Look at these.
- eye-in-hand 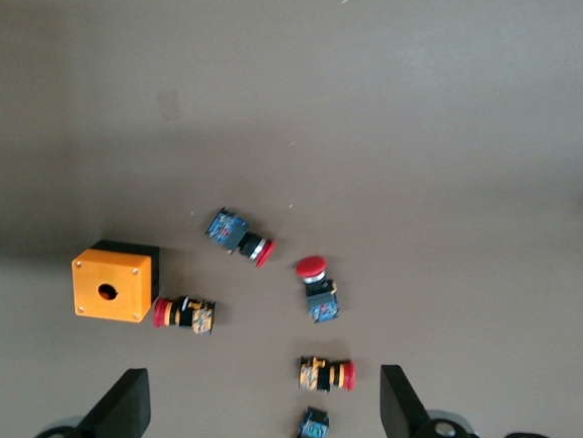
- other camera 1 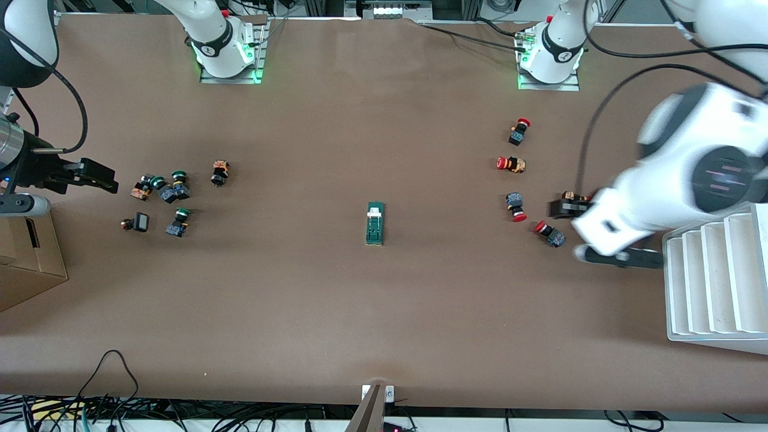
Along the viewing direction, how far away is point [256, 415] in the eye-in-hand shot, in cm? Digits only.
57.6
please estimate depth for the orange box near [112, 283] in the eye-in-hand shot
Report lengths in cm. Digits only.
44.4
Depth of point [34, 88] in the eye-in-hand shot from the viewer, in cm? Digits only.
43.7
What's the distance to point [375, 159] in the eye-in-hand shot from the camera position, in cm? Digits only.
45.3
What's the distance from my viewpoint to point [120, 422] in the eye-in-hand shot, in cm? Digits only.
12.3
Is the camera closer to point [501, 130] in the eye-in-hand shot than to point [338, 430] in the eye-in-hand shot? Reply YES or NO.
YES
